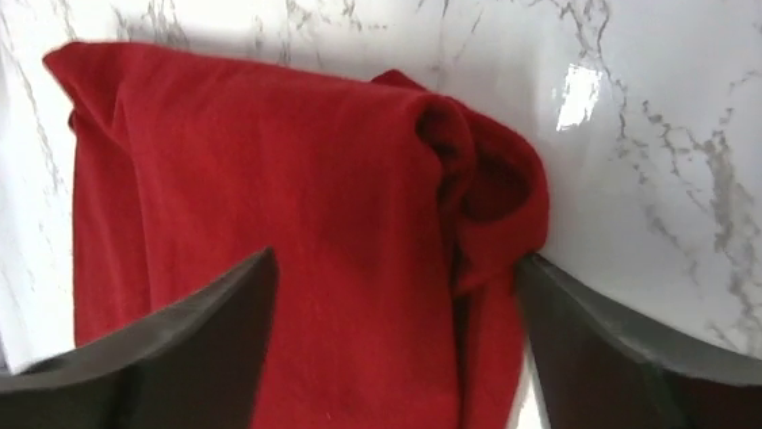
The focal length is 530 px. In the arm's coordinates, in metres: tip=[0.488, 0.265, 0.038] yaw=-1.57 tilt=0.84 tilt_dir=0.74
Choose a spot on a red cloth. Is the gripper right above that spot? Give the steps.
Red cloth: at (397, 202)
Where the gripper would land: (395, 263)
Error right in the image ≈ 0.005 m
Error up in the image ≈ 0.020 m
Image right, in the arm's axes = (cos(yaw), sin(yaw)) = (cos(-1.57), sin(-1.57)) = (0.001, -1.000)
Image up, in the arm's axes = (-sin(yaw), cos(yaw)) = (1.000, 0.001)
Move = error right * image right + error up * image up = 0.005 * (0.001, -1.000) + 0.020 * (1.000, 0.001) = (0.020, -0.005) m
Goal = tip + move = (0.488, 0.265) + (0.020, -0.005) = (0.508, 0.260) m
Length of the move = sqrt(0.020^2 + (-0.005)^2) = 0.021 m
Lined up (within 0.02 m)? 0.021 >= 0.02, so no
